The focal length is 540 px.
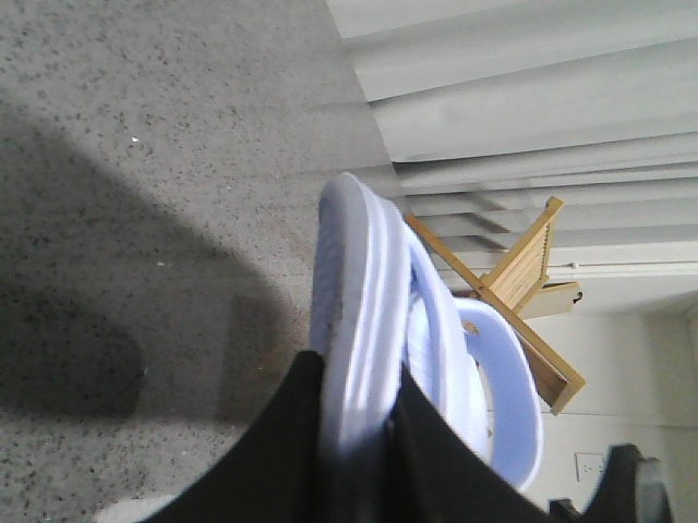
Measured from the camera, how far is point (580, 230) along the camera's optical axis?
3.852 feet

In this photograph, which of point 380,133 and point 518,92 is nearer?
point 518,92

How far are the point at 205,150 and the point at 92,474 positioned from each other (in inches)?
7.10

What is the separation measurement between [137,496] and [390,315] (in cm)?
20.7

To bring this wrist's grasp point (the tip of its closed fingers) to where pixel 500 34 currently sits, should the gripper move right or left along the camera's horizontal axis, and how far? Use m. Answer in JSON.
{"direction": "right", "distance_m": 0.177}

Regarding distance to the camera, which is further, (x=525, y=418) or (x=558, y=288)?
(x=558, y=288)

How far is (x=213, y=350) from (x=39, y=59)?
0.178m

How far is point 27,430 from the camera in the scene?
19.4cm

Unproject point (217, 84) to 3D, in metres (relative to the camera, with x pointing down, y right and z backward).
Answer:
(-0.098, -0.083, -0.340)

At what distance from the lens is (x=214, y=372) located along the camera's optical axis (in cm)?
31.8

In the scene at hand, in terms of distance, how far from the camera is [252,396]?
0.366 m

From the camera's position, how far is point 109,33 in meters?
0.247

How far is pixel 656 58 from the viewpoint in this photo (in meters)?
0.675

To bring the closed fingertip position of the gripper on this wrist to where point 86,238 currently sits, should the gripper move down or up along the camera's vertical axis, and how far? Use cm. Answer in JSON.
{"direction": "up", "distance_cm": 3.4}

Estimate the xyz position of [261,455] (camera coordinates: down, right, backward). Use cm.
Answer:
(3.0, -1.2, -7.4)

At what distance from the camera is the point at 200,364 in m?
0.304

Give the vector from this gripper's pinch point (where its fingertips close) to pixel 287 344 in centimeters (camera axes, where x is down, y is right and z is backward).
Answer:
(5.1, -5.0, -31.4)

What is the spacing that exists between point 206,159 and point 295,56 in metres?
0.196

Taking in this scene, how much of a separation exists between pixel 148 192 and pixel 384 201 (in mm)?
174

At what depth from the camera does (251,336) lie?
1.210ft

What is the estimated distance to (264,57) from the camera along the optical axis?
41.4 cm

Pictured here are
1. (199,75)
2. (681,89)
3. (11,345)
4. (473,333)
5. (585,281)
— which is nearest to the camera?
(11,345)

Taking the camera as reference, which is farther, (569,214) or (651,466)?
(569,214)

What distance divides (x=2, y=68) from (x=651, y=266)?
4.721 ft

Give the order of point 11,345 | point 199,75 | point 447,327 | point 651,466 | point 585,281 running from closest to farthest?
point 447,327 < point 11,345 < point 199,75 < point 651,466 < point 585,281

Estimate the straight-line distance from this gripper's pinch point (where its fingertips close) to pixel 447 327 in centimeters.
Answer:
4.6

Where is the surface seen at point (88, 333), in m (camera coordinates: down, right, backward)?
(0.039, -0.108, -0.225)
